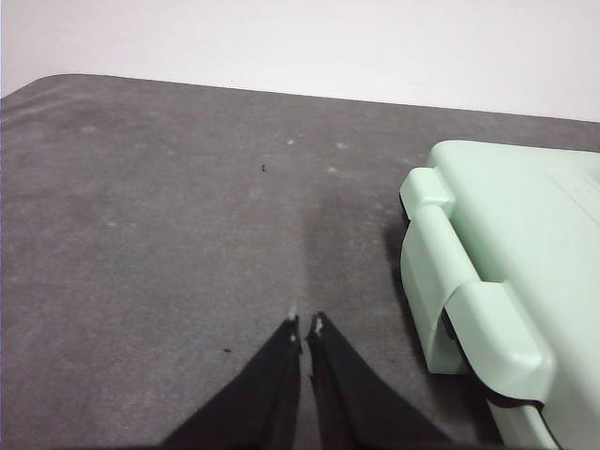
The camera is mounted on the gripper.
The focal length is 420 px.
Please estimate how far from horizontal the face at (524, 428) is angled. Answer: 85 degrees
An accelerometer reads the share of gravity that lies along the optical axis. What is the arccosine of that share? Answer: 56 degrees
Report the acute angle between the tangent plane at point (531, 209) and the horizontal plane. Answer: 1 degree
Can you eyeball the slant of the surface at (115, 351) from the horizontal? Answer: 0 degrees
